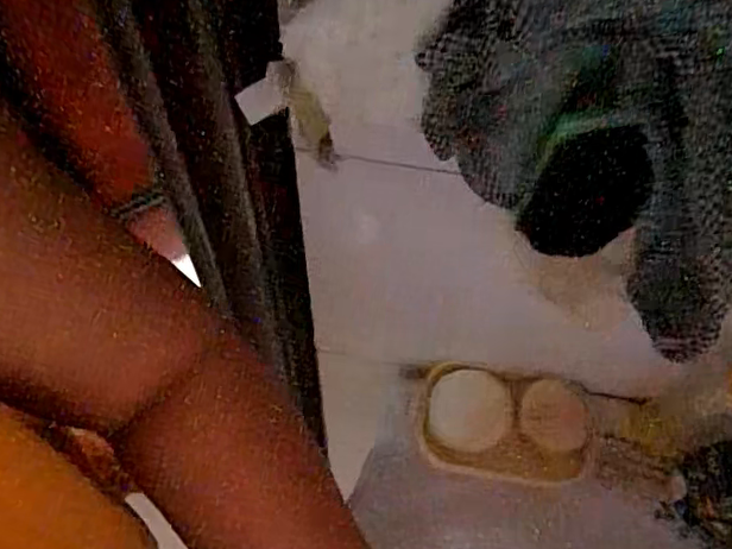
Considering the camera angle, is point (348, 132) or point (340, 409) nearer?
point (348, 132)

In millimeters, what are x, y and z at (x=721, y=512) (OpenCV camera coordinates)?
(246, 165, 476)

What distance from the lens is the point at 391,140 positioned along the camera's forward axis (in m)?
0.33

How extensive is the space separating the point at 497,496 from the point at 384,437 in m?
0.09

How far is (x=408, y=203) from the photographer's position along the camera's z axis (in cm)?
38.9

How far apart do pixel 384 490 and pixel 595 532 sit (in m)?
0.16

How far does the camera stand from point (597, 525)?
19.71 inches

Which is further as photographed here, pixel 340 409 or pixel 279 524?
pixel 340 409

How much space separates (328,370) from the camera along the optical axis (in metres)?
0.56

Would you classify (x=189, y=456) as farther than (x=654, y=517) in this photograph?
No

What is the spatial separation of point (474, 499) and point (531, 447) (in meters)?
0.06

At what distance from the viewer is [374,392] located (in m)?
0.55

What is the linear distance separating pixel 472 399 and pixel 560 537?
0.12m

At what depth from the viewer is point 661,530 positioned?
494 mm

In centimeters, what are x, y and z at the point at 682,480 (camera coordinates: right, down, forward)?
(22.8, 14.8, 49.5)

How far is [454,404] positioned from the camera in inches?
20.34

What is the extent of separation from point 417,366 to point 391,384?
0.086 feet

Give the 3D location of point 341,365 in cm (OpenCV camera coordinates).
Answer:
(-2.0, 7.4, 56.5)

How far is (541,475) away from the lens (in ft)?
1.67

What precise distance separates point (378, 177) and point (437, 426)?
0.736 feet

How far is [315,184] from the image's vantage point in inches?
15.42
